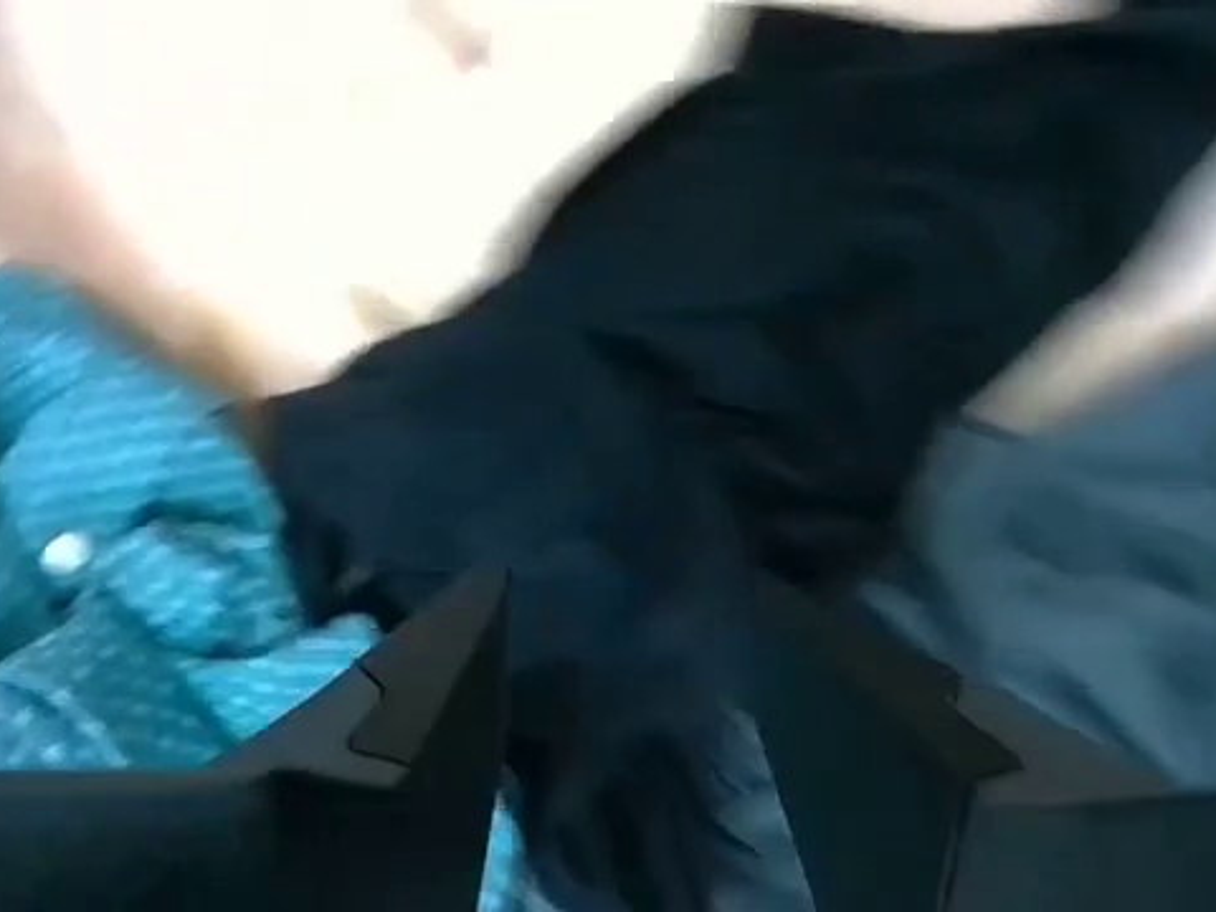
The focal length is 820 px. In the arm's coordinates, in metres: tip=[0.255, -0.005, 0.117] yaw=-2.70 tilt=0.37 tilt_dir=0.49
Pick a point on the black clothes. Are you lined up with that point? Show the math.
Black clothes: at (756, 330)
Going straight down, the gripper lands at: (752, 396)
Offset right in the image ≈ -0.001 m
Offset up in the image ≈ 0.016 m
Image right, in the arm's axes = (cos(yaw), sin(yaw)) = (cos(-2.70), sin(-2.70)) = (-0.904, -0.427)
Image up, in the arm's axes = (-sin(yaw), cos(yaw)) = (0.427, -0.904)
Move = offset right * image right + offset up * image up = -0.001 * (-0.904, -0.427) + 0.016 * (0.427, -0.904) = (0.008, -0.014) m
Goal = tip + move = (0.255, -0.005) + (0.008, -0.014) = (0.263, -0.019) m
Distance to move = sqrt(0.008^2 + (-0.014)^2) = 0.016 m
Lined up (within 0.02 m)? 0.016 < 0.02, so yes
